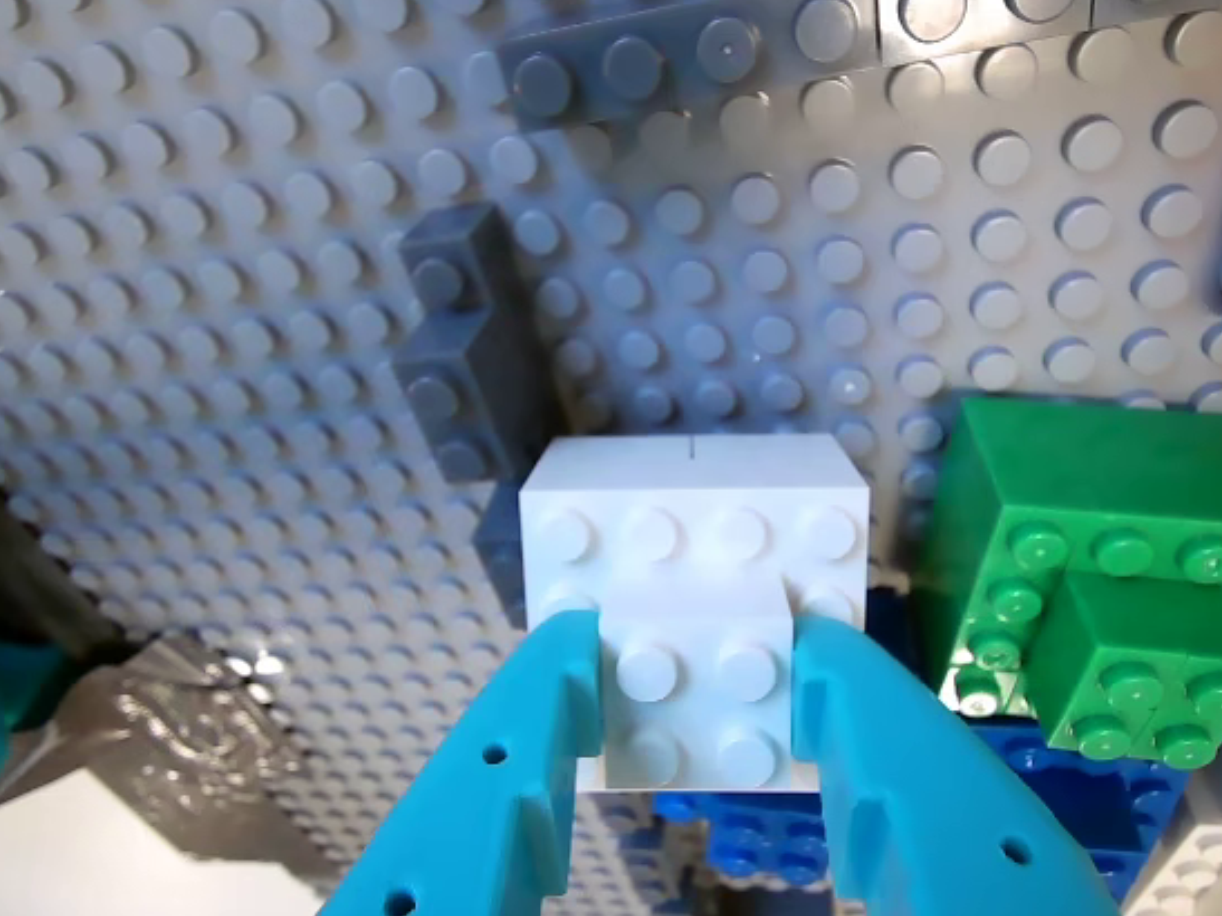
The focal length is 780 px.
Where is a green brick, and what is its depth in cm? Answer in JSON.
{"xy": [1147, 669], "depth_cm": 6.6}
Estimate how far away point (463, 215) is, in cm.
7.7
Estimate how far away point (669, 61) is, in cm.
6.1
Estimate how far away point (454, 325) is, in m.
0.075
